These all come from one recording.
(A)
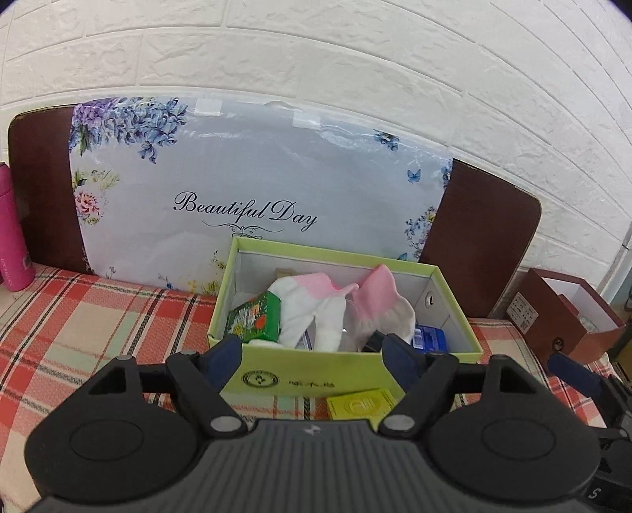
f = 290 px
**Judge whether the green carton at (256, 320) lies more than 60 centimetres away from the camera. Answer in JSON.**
{"estimate": false}

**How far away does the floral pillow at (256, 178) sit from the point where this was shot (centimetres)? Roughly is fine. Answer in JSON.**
{"estimate_cm": 31}

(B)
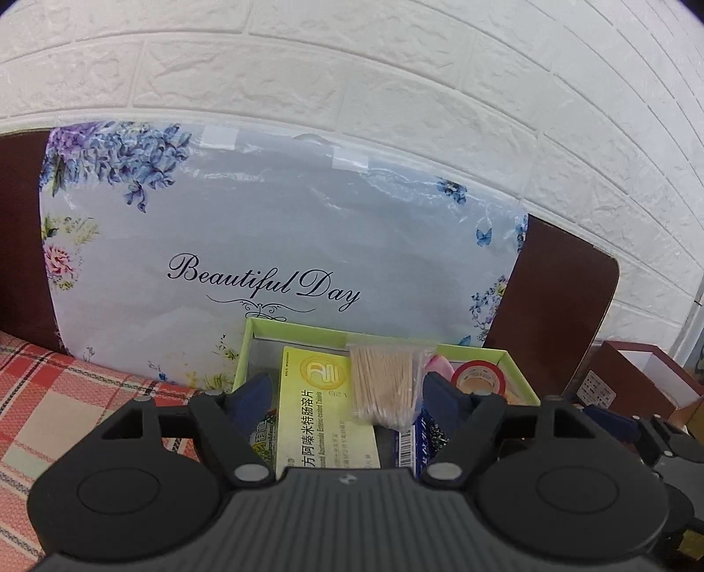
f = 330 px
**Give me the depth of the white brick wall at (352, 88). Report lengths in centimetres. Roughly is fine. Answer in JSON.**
{"estimate_cm": 24}

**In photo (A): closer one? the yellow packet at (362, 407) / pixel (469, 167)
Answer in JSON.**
{"estimate": "yellow packet at (362, 407)"}

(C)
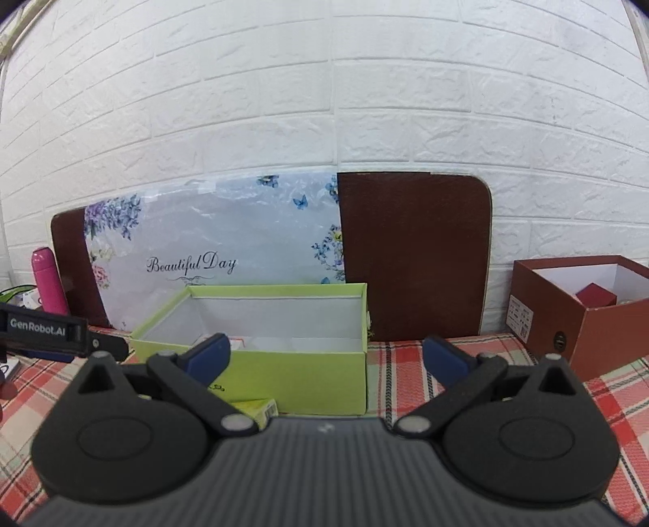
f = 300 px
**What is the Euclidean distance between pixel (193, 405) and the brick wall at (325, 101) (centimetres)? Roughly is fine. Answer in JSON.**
{"estimate_cm": 41}

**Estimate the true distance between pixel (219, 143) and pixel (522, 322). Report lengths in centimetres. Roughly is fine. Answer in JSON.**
{"estimate_cm": 52}

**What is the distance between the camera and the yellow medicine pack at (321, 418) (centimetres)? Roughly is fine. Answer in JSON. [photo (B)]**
{"estimate_cm": 21}

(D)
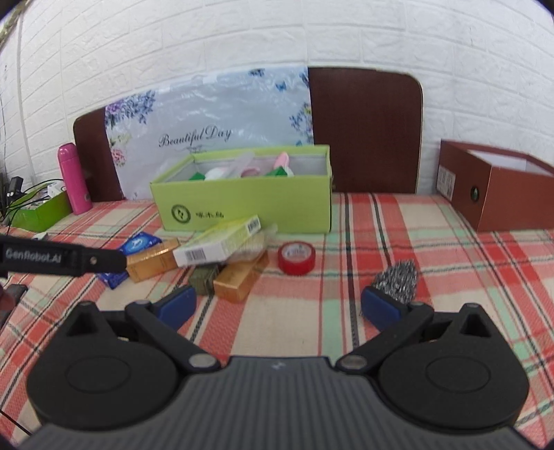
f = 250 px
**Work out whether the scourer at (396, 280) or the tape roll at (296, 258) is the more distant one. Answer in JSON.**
{"estimate": "tape roll"}

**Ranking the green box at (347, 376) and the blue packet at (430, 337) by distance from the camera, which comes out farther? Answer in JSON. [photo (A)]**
{"estimate": "blue packet"}

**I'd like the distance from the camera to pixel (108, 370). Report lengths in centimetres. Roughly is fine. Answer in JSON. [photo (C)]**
{"estimate_cm": 7}

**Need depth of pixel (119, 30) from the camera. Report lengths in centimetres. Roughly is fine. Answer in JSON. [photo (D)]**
{"estimate_cm": 40}

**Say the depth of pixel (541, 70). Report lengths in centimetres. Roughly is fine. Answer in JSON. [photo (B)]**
{"estimate_cm": 24}

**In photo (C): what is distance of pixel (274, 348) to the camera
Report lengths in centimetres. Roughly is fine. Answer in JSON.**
{"estimate_cm": 43}

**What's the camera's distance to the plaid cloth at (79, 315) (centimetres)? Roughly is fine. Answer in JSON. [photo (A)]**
{"estimate_cm": 29}

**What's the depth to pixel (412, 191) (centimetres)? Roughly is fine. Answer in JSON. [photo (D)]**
{"estimate_cm": 47}

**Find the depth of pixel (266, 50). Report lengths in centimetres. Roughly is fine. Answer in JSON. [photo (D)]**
{"estimate_cm": 41}

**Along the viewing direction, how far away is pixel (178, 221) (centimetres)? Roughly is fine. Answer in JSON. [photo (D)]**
{"estimate_cm": 40}

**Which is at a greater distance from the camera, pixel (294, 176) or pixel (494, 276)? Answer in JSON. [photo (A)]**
{"estimate": "pixel (494, 276)"}

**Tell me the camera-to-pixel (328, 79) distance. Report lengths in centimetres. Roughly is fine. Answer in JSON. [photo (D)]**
{"estimate_cm": 40}

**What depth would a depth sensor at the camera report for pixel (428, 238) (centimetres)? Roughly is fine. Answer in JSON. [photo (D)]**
{"estimate_cm": 33}

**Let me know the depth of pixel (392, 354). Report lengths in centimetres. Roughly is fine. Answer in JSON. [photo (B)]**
{"estimate_cm": 26}

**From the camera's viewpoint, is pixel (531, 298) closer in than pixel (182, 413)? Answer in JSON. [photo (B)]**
{"estimate": false}

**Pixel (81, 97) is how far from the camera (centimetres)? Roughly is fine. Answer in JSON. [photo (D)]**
{"estimate_cm": 49}

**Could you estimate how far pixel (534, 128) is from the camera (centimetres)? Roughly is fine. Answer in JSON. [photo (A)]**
{"estimate_cm": 31}

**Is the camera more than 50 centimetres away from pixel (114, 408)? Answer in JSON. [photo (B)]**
{"estimate": false}

